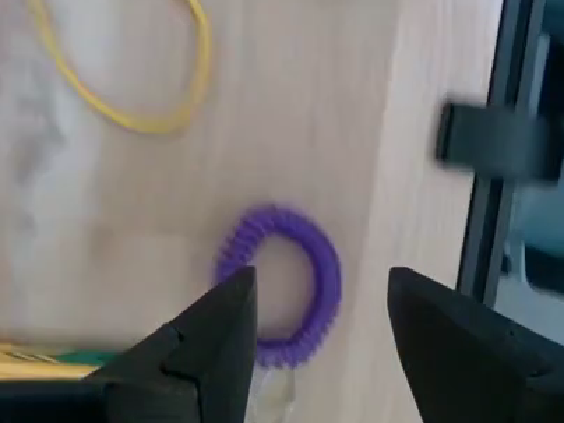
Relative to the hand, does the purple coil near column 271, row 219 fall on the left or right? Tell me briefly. Looks like left.
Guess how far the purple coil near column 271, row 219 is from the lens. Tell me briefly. Depth: 148 mm.
